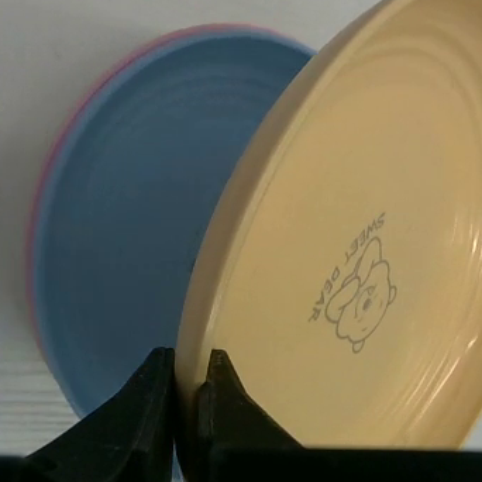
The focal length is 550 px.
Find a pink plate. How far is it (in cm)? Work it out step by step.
Location: (54, 165)
Endpoints: (52, 372), (219, 29)
Apparent size = sqrt((219 - 52)**2 + (372 - 29)**2) = 381 px
True size ~ 15.7 cm
Depth = focal length * true size / apparent size = 550 * 15.7 / 381 = 22.7 cm
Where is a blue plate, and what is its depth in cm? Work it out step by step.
Location: (136, 207)
Endpoints: (53, 372), (220, 25)
Apparent size = sqrt((220 - 53)**2 + (372 - 25)**2) = 385 px
True size ~ 15.9 cm
Depth = focal length * true size / apparent size = 550 * 15.9 / 385 = 22.7 cm
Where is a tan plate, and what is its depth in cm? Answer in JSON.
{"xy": [389, 207], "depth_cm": 18.0}
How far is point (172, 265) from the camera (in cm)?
25.5
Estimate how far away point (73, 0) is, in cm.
22.6
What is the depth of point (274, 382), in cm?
16.9
